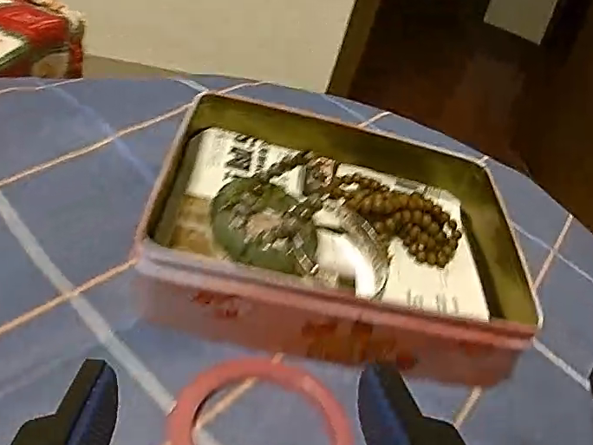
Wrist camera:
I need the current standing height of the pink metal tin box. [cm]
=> 5 cm
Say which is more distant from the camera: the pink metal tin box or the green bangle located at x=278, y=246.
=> the green bangle
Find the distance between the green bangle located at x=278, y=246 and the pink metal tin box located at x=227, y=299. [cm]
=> 7 cm
